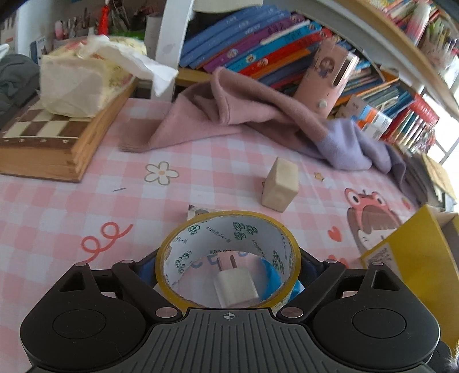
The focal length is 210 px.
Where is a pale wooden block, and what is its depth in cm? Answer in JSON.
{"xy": [283, 180], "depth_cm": 22.7}
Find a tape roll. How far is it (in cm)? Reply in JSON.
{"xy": [255, 233], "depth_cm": 14.4}
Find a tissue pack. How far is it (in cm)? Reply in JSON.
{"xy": [77, 86], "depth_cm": 15.2}
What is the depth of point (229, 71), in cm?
29.2
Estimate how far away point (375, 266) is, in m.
0.081
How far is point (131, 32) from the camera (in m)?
0.327
